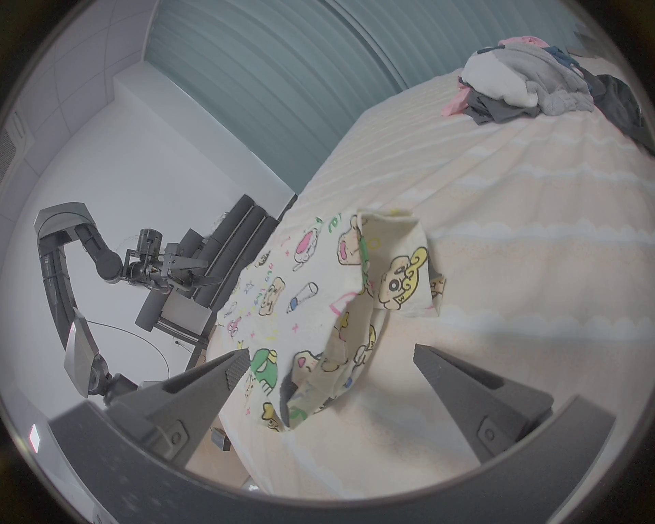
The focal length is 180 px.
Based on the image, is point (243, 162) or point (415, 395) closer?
point (415, 395)

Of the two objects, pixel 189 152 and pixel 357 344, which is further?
pixel 189 152

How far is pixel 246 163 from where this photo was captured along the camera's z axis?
68.31 inches

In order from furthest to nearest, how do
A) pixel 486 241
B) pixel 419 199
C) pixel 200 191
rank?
pixel 200 191, pixel 419 199, pixel 486 241

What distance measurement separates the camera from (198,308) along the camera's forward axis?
1583 millimetres

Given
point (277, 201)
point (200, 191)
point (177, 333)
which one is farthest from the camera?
point (277, 201)

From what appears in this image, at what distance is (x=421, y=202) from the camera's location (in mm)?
187

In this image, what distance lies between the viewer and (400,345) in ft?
0.39

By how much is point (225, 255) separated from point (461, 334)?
73.01 inches

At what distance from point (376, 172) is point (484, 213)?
0.760ft

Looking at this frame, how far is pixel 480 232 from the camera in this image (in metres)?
0.12

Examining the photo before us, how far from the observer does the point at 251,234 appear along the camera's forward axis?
1.81 meters

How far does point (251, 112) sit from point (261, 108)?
0.451 ft

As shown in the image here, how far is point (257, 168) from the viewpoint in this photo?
1820 mm

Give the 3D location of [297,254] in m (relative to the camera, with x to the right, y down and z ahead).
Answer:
(-0.032, -0.008, 0.191)

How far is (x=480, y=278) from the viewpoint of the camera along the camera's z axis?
0.341 ft

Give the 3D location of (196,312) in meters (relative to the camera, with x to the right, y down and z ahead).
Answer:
(-1.382, 0.533, 1.574)

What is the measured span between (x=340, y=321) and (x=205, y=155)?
216.3 cm

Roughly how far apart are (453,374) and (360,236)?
0.298 feet

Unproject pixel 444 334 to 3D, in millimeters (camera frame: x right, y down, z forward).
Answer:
(80, 49, 102)

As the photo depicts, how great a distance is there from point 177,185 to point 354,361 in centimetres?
213.6

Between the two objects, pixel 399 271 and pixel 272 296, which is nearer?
pixel 399 271

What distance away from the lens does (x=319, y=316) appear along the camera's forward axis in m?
0.12
